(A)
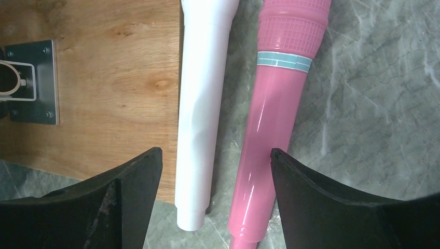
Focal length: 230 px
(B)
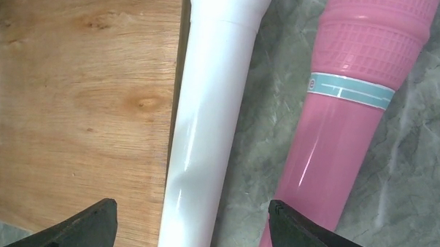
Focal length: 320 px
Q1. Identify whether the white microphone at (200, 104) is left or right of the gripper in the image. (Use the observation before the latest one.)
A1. Left.

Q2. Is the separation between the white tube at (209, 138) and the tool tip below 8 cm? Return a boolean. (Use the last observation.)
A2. True

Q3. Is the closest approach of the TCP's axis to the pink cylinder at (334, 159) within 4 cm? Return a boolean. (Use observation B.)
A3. False

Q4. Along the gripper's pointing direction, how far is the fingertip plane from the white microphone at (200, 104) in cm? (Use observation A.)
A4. Roughly 4.2 cm ahead of the tips.

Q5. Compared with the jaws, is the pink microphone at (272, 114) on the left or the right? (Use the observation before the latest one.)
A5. Right, judging by the image.

